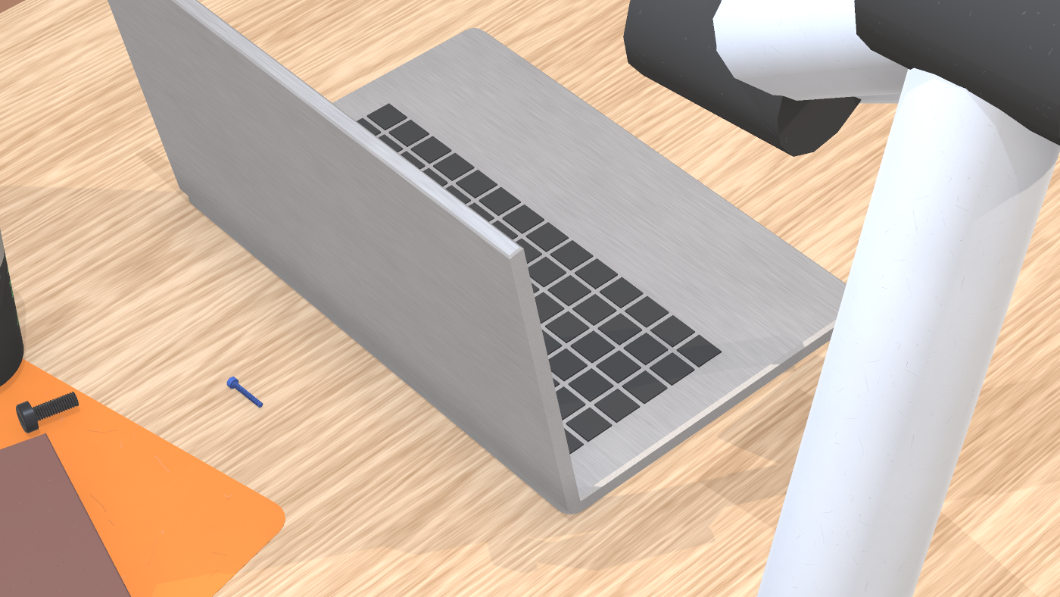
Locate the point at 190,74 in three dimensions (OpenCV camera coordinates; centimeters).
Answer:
(-16.5, -10.9, 120.5)

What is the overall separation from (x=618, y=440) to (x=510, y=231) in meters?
0.159

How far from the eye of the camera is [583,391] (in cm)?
122.9

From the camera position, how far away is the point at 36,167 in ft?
4.494

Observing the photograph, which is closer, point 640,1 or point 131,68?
point 640,1

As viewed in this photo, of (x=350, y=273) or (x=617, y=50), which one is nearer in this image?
(x=350, y=273)

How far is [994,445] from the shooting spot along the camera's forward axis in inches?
48.07

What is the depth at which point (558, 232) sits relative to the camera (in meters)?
1.313

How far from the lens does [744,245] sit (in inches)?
51.47

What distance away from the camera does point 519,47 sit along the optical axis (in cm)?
144.7

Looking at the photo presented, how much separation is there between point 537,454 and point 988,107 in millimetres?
457

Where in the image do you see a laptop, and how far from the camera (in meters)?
(453, 289), 1.107 meters

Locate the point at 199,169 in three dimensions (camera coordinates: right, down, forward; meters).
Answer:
(-0.173, -0.067, 1.294)

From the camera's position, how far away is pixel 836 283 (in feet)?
4.221

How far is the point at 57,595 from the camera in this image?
1125 mm

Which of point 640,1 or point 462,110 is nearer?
point 640,1

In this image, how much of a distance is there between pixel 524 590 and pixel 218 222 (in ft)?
0.979
